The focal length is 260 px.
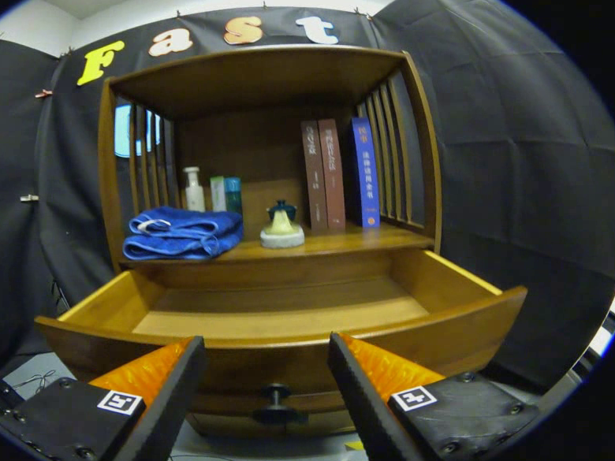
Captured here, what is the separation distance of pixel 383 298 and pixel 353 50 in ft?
1.620

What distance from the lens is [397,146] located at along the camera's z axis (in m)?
0.499

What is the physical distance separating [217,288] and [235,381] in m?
0.344

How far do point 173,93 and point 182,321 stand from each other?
51.5 centimetres

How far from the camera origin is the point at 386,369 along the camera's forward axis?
0.094m

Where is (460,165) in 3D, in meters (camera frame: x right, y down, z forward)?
(0.595, -0.284, 0.835)

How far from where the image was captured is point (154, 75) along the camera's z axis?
307 millimetres

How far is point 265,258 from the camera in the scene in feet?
1.196

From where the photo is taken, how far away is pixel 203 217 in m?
0.434

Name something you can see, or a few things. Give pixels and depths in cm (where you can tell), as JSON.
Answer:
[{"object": "wooden drawer", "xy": [470, 328]}, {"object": "countertop", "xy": [379, 239], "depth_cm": 42.2}, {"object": "folded blue towel", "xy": [183, 232], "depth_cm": 36.7}]

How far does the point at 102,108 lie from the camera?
28.2 centimetres

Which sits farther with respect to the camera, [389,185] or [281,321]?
[389,185]

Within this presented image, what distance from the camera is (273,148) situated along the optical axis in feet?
2.197

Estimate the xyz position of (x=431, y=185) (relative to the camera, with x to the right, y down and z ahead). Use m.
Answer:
(0.201, -0.081, 0.374)

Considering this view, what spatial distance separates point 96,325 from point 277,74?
564 mm

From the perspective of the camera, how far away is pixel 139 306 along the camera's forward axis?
349 mm

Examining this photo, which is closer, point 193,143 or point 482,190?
point 193,143

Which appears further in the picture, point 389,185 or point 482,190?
point 482,190
